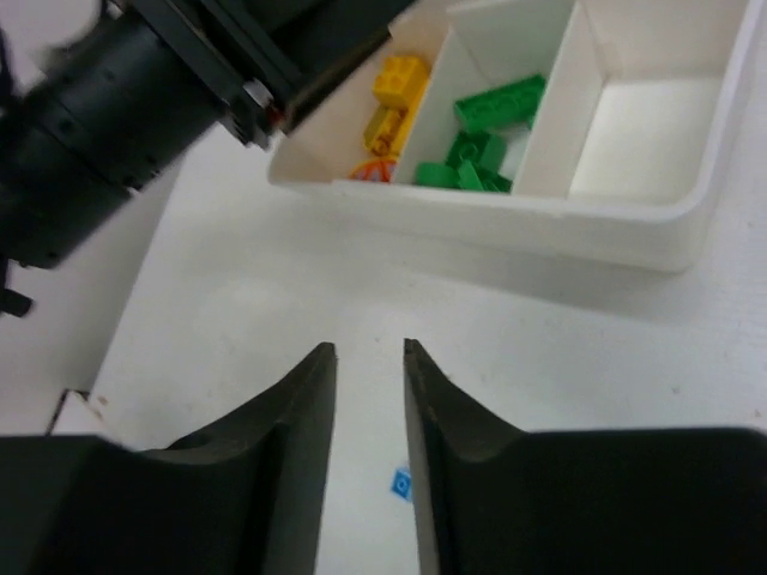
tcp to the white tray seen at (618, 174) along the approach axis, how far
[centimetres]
15.0 centimetres
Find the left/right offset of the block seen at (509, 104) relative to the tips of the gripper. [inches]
Right: 3.4 inches
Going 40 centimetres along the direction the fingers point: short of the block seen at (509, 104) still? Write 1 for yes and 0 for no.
0
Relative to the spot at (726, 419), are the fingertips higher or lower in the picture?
Higher
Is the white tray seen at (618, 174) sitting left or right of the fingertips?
Right
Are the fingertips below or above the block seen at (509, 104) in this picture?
Below
